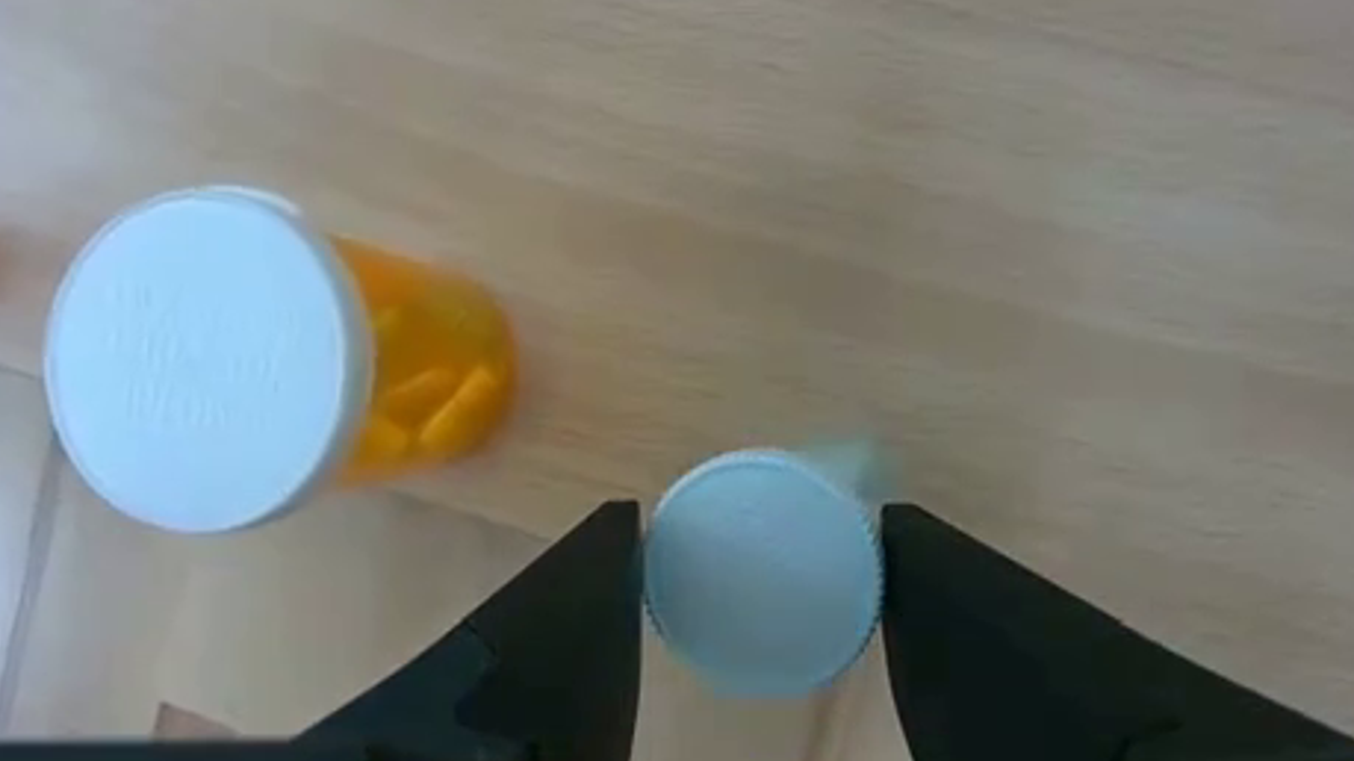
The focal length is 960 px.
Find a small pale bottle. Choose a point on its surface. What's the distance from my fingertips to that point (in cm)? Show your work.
Where the fingertips would meet: pixel (763, 544), depth ≈ 11.0 cm
Small pale bottle: pixel (756, 570), depth ≈ 10.3 cm
Forward = object depth - fingertip depth = 10.3 - 11.0 = -0.7 cm
Right of the fingertips ≈ -0.1 cm
Down from the fingertips ≈ 0.2 cm
Straight-line distance = sqrt(forward^2 + right^2 + down^2) = sqrt((-0.7)^2 + (-0.1)^2 + 0.2^2) = 0.7 cm
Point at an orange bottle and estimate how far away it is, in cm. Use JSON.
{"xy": [210, 370], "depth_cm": 11.9}
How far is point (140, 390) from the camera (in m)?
0.121
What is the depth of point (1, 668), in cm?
25.9
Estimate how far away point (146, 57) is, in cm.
19.8
